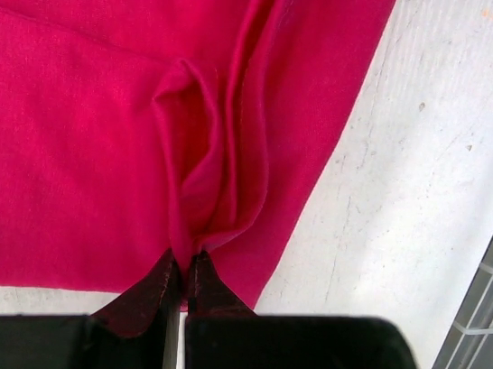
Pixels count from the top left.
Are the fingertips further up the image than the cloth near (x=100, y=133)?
No.

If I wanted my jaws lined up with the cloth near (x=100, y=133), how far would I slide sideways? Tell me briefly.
Should be 0.035m left.

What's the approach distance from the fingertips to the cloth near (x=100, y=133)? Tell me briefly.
Still 0.035m.

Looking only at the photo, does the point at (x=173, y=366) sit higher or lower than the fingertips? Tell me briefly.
The point at (x=173, y=366) is lower in the photo.

